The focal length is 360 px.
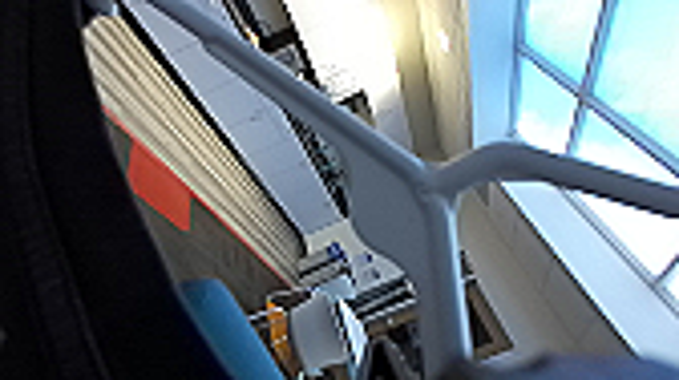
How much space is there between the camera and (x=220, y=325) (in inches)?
47.48

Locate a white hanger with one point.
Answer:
(426,204)

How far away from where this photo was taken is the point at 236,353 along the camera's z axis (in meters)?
1.21
